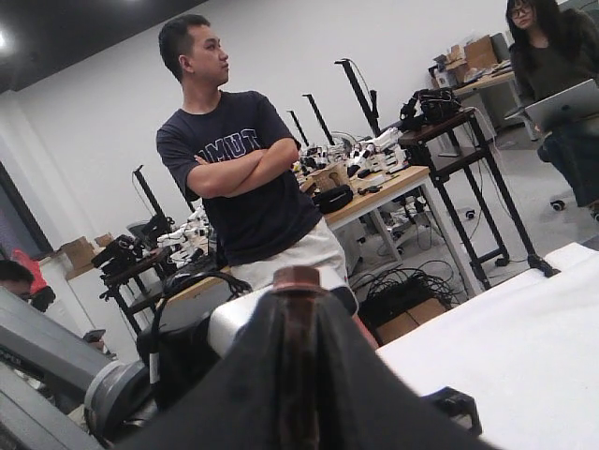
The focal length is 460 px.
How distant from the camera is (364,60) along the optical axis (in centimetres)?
407.0

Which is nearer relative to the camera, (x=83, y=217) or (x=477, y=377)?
(x=477, y=377)

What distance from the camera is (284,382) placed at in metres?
0.098

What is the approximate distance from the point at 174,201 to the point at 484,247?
2.356 m

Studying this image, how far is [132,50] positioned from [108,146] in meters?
0.787

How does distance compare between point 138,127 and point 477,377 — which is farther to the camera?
point 138,127

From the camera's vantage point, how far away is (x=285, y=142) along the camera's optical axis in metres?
1.441

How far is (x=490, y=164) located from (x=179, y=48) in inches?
56.56

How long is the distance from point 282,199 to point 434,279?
1067mm

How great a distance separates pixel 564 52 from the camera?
7.166 ft

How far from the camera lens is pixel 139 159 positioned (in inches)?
145.97

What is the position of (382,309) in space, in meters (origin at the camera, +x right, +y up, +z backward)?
(0.382, -0.482, -2.118)

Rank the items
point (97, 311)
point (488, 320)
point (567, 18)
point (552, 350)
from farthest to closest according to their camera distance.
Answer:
point (97, 311) > point (567, 18) > point (488, 320) > point (552, 350)

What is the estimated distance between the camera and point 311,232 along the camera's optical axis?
1.533 meters

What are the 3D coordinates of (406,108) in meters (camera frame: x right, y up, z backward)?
(0.495, 0.446, -2.124)

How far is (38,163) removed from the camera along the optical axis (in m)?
3.599

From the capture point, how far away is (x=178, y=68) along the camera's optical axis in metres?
1.372

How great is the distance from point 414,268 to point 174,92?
2.365m

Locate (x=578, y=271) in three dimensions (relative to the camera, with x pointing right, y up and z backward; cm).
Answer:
(41.0, -9.7, -68.0)

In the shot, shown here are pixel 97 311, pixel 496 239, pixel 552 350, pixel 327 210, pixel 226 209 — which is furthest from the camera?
pixel 97 311

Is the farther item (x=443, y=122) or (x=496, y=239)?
(x=496, y=239)

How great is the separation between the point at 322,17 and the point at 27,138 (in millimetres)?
2579

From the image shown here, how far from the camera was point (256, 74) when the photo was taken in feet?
12.843
